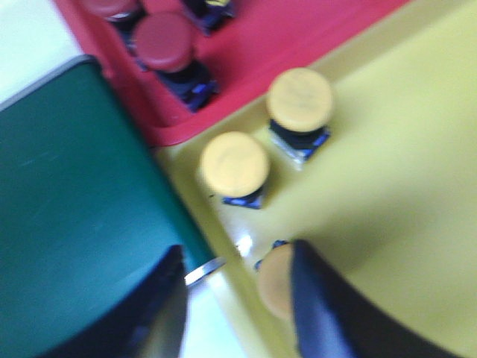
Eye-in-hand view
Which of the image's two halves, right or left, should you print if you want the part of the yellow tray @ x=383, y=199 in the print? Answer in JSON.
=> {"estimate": "right"}
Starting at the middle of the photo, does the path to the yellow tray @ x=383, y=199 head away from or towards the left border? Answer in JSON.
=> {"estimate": "away from"}
